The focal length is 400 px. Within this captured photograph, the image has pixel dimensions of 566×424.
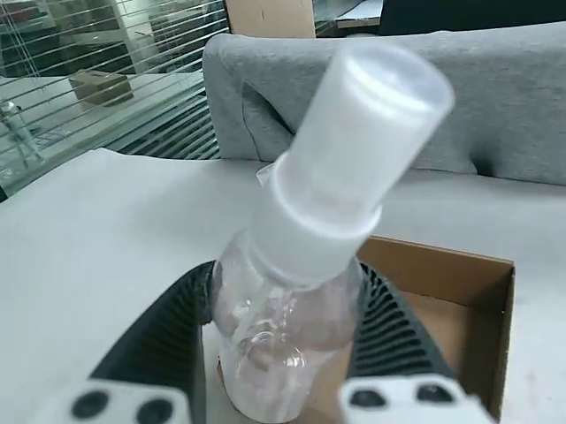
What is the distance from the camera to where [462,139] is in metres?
0.40

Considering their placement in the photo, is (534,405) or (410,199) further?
(410,199)

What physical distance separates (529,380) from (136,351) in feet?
0.91

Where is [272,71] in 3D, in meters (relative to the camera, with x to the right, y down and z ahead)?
(-0.017, -0.134, 0.380)

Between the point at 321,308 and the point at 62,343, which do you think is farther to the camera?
the point at 62,343

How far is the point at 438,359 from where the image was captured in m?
0.09

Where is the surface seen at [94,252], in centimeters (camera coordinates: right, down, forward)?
(-22.9, 4.7, 46.6)

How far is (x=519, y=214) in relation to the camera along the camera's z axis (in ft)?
1.34

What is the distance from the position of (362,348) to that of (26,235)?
1.817 feet

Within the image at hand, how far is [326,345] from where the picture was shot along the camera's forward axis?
11.4 cm

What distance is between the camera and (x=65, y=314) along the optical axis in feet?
1.27

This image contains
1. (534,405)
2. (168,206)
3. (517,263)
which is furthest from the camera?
(168,206)

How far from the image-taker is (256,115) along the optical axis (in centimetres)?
44.2

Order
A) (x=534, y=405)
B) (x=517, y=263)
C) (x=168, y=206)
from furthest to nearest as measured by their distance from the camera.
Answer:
(x=168, y=206) > (x=517, y=263) > (x=534, y=405)

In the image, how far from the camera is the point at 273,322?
0.370 ft

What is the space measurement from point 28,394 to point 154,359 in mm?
314

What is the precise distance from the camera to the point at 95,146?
731mm

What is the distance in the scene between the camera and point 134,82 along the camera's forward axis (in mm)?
805

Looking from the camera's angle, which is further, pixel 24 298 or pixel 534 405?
pixel 24 298

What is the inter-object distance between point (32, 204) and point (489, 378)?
2.023ft

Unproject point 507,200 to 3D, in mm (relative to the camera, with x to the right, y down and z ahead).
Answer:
(231, -13, 428)

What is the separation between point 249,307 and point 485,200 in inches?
15.42
